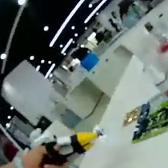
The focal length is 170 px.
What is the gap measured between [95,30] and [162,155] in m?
5.62

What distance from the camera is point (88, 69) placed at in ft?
10.56

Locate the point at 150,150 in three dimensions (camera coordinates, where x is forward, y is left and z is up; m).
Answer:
(0.303, -0.131, -0.136)

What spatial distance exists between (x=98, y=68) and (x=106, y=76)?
191 mm

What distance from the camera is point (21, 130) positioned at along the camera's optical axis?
5.04 meters

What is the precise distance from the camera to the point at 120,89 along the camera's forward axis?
77.5 cm

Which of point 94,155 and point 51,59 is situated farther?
point 51,59

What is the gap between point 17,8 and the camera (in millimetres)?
3060

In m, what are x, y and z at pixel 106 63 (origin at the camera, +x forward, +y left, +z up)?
(2.787, -0.372, 0.343)

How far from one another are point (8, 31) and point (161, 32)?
3815mm

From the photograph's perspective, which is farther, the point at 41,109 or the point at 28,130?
the point at 28,130

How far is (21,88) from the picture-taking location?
4449 mm

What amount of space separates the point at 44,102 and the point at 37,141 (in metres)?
4.23

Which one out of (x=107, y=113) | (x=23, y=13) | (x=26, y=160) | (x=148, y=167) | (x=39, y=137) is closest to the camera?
(x=148, y=167)

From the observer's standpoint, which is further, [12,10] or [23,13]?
[23,13]

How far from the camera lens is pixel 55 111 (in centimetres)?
442.6

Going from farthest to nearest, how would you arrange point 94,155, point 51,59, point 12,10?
point 51,59, point 12,10, point 94,155

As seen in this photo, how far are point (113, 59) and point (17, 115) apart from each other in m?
3.89

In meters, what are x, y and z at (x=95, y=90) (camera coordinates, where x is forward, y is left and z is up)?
(4.042, -0.279, -0.163)

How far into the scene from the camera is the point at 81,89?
152.80 inches

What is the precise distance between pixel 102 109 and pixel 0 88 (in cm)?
346.4

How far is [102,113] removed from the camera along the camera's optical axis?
3.15 meters

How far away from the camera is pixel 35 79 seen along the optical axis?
15.467 ft
